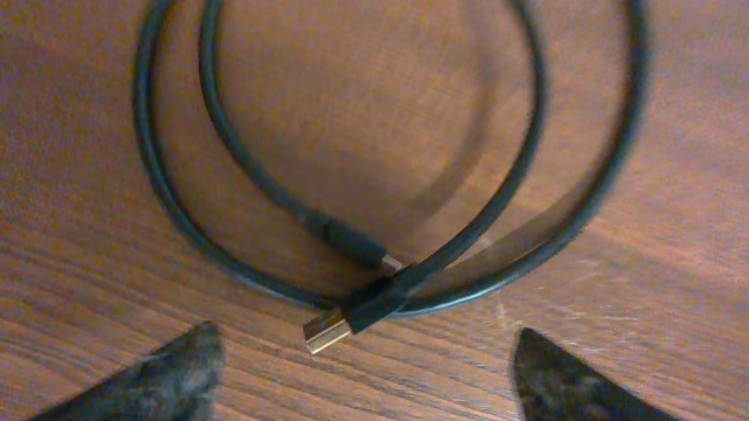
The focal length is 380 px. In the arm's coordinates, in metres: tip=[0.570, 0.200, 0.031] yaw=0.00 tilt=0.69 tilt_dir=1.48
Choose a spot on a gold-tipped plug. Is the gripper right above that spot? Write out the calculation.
Gold-tipped plug: pixel (325, 331)
Where the gripper would land: (366, 336)
Error right in the image ~ -0.013 m
Error up in the image ~ 0.002 m
Image right, in the arm's axes = (cos(yaw), sin(yaw)) = (cos(0.00), sin(0.00)) = (1.000, 0.000)
Image up, in the arm's axes = (-sin(yaw), cos(yaw)) = (0.000, 1.000)
Move = error right * image right + error up * image up = -0.013 * (1.000, 0.000) + 0.002 * (0.000, 1.000) = (-0.013, 0.002) m
New position = tip + move = (0.570, 0.200) + (-0.013, 0.002) = (0.557, 0.202) m
Length of the move = sqrt((-0.013)**2 + 0.002**2) = 0.013 m
Lined up (within 0.02 m)? 0.013 < 0.02, so yes
